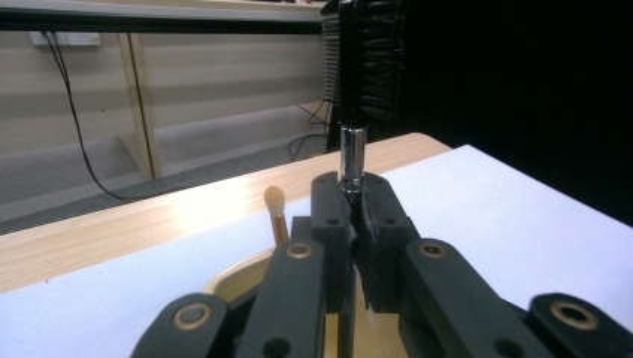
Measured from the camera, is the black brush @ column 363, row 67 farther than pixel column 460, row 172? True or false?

False

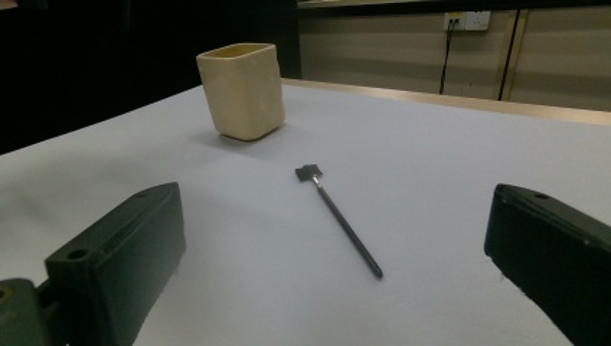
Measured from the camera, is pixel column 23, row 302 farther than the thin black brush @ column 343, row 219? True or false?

False

